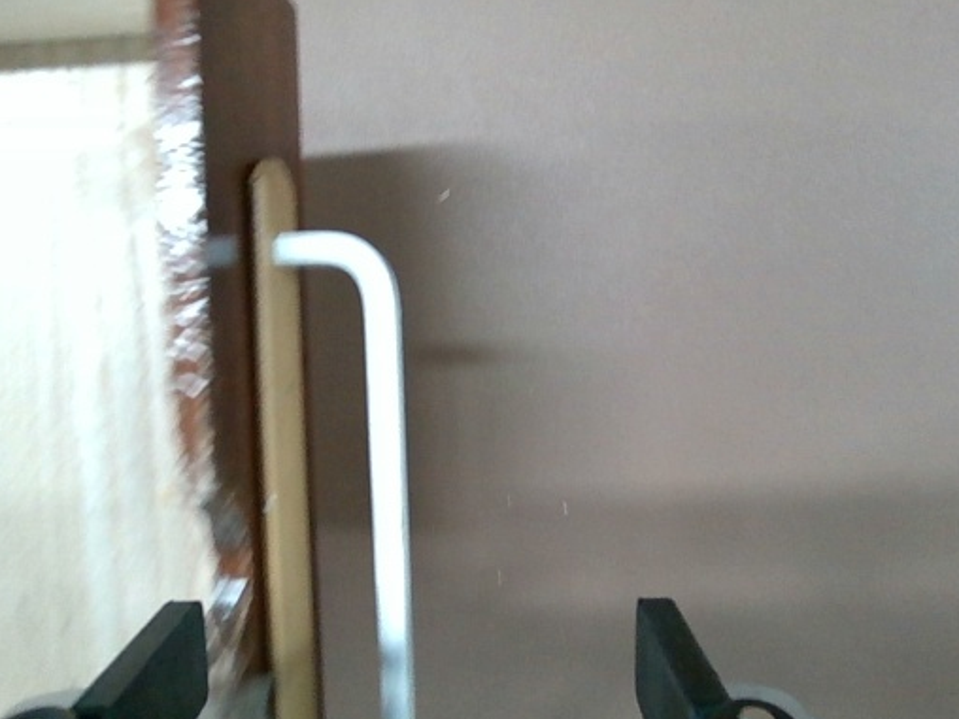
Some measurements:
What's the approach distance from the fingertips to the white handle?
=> 31 mm
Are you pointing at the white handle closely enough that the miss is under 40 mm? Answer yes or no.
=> no
